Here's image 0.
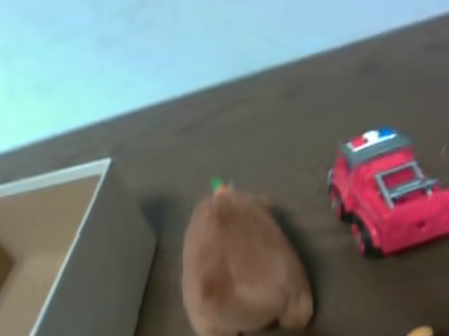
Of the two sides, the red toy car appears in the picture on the right.
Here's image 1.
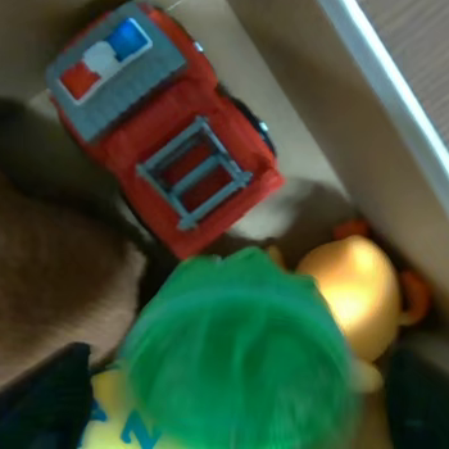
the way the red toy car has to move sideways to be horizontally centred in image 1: right.
